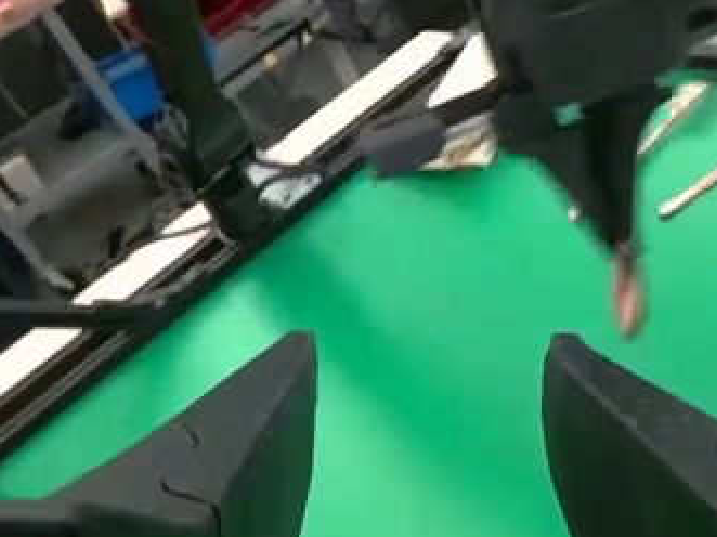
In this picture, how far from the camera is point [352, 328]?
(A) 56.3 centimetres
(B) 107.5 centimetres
(A)
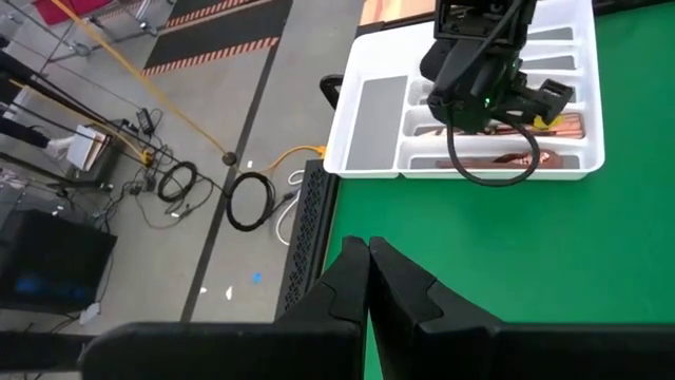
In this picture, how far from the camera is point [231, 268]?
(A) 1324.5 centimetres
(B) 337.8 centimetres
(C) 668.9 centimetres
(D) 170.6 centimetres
(D)
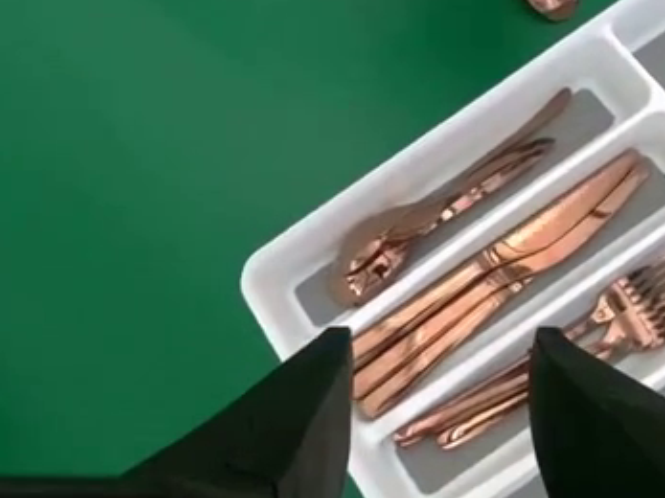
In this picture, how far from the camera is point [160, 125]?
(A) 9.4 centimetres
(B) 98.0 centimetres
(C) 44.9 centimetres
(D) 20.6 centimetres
(C)
